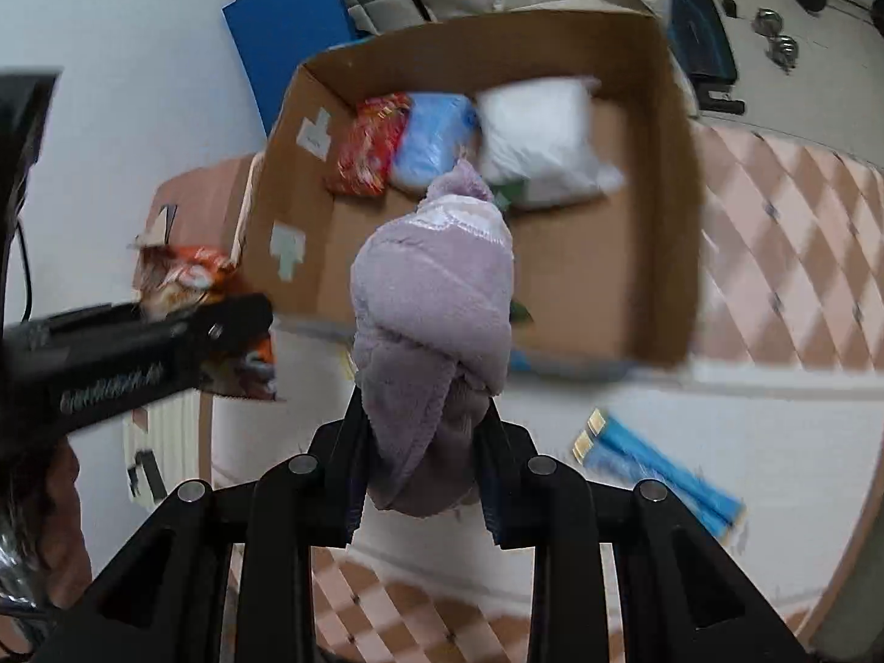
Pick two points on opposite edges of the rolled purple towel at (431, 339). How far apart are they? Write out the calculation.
Real span ≈ 3.9 cm
Edge pixels: (355, 339), (511, 339)
Span in pixels = 511 - 355 = 156 px
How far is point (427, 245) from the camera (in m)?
0.088
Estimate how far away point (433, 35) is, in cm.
27.8
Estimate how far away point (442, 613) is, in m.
0.273
